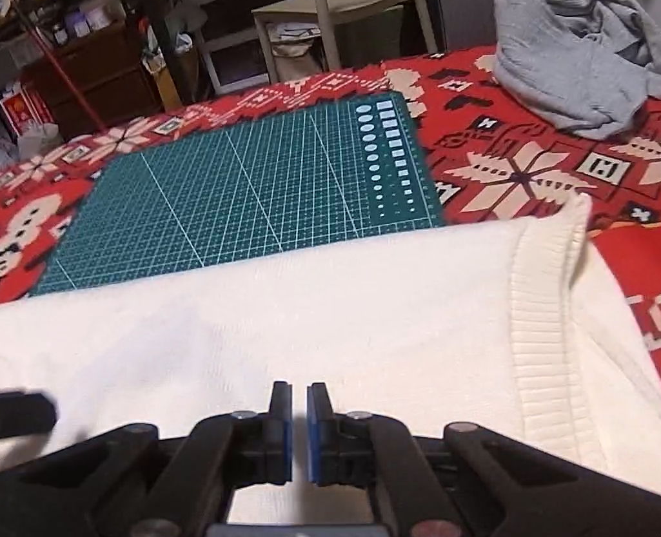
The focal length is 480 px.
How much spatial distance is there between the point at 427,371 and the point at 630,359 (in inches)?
3.55

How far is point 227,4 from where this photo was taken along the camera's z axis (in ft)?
5.49

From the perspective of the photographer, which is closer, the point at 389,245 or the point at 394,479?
the point at 394,479

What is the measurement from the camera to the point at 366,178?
1.063 ft

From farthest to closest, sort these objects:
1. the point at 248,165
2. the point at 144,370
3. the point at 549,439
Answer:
the point at 248,165 > the point at 144,370 > the point at 549,439

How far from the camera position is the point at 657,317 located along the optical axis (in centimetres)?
19.1

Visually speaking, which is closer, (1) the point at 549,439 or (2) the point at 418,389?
(1) the point at 549,439

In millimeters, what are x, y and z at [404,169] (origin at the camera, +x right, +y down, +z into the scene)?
(51, -67, 321)

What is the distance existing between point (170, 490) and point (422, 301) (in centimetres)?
16.4

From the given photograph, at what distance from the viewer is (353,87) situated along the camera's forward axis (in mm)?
453

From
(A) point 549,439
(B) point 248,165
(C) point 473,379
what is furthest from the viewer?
(B) point 248,165

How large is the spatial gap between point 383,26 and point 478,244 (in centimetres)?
147.6

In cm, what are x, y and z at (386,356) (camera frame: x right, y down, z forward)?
(2.4, 3.7, 19.9)

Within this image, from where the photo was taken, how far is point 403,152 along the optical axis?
33.7 centimetres

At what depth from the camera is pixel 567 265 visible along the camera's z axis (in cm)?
21.1

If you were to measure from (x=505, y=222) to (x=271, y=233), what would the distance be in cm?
14.5

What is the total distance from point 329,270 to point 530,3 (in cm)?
32.0

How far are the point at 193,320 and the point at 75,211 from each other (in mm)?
241

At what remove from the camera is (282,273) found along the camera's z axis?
0.25m

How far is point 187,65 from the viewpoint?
5.227 ft

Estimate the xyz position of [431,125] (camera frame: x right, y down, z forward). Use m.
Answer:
(0.081, -0.114, 0.365)

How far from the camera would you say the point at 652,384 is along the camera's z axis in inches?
6.29

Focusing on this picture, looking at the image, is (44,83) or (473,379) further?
(44,83)
